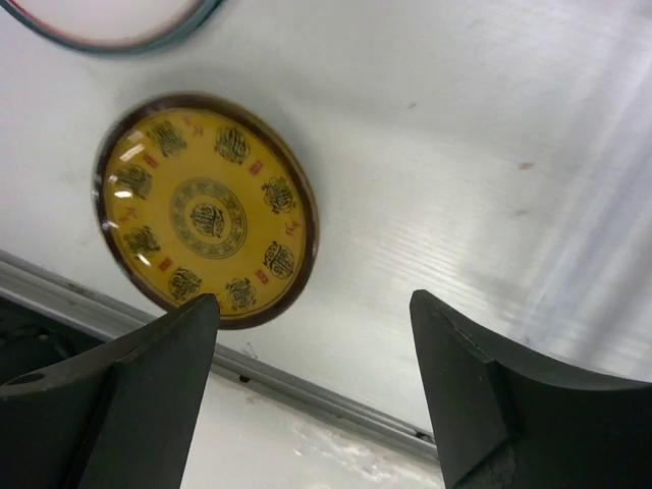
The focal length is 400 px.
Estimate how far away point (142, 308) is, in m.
0.324
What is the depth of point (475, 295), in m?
0.259
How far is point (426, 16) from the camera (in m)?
0.204
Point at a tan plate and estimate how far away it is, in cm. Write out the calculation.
Position in the image: (207, 209)
Opposite edges: (96, 171), (316, 245)
Size in pixels = sqrt((316 - 96)^2 + (245 - 171)^2) = 232 px
True size: about 15.0 cm
Distance from the camera = focal length * true size / size in pixels = 400 * 15.0 / 232 = 25.9 cm
